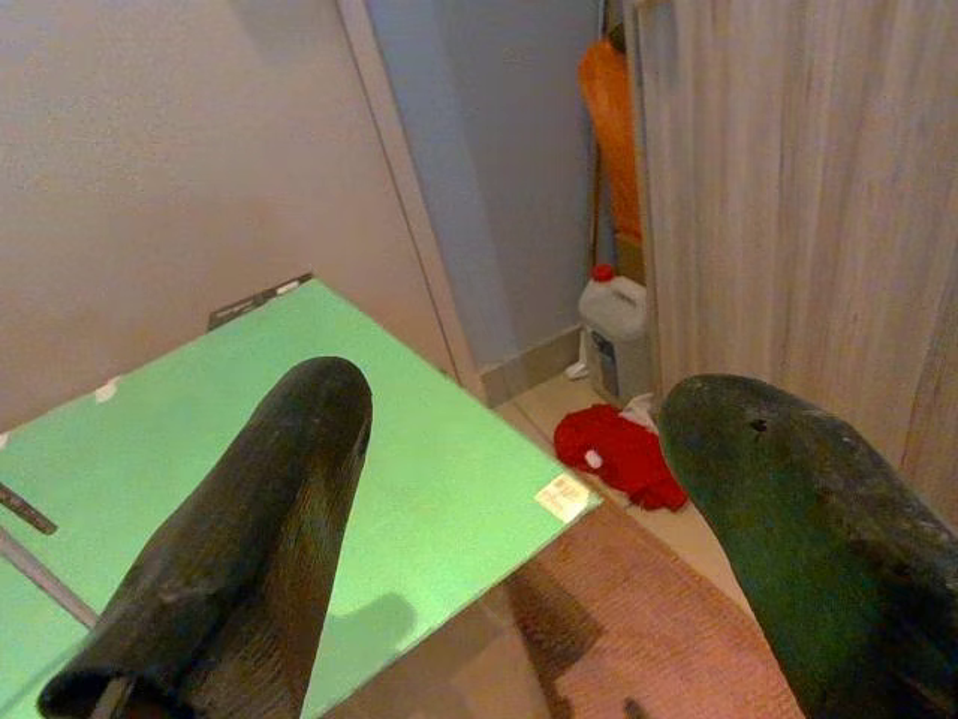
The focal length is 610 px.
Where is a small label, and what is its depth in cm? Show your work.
Pixel: (565, 496)
Opposite edges: (548, 483), (583, 512)
Size in pixels = √((583 - 548)² + (512 - 483)²) = 45 px
Real size ≈ 2.9 cm
Depth = focal length × real size / size in pixels = 610 × 2.9 / 45 = 39.3 cm
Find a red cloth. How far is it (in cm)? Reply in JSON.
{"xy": [623, 451], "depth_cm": 107.9}
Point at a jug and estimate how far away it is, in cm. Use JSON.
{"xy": [614, 333], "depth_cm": 106.4}
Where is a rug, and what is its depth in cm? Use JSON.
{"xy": [644, 614], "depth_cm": 88.0}
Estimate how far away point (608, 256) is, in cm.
119.9
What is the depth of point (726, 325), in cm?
78.6
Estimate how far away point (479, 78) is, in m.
0.981
